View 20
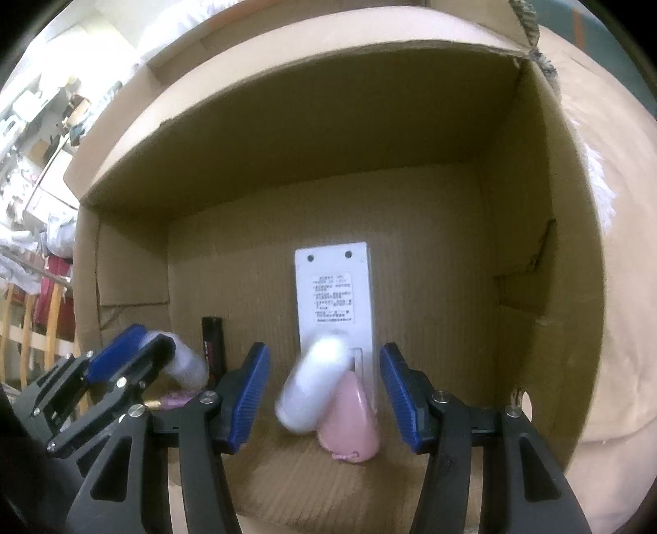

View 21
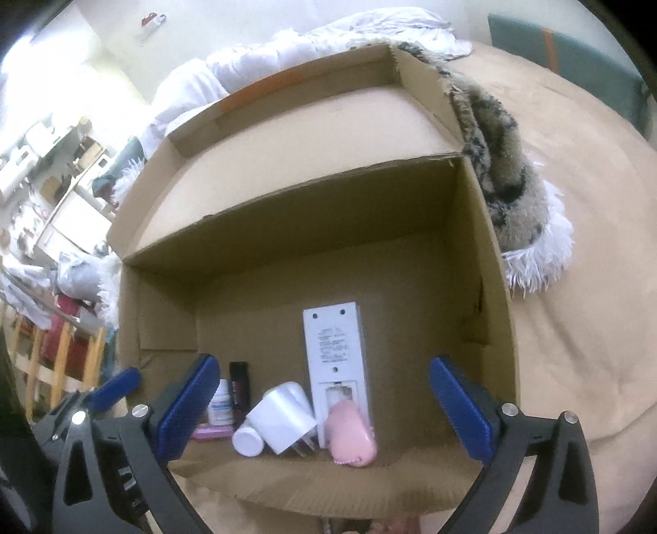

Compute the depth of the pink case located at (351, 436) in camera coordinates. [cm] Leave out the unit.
15.2
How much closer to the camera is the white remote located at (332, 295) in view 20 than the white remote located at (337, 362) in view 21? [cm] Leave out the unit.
4.3
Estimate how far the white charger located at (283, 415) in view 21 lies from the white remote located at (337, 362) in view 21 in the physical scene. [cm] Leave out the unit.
5.9
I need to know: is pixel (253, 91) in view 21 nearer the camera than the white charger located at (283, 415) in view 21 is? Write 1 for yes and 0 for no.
0
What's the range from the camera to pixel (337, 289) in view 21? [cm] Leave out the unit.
21.8
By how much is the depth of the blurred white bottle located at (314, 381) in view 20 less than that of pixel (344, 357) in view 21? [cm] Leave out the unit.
5.9
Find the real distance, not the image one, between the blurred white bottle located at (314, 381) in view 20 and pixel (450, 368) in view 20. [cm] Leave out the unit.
8.5
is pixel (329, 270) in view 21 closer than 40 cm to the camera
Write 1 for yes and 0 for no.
1
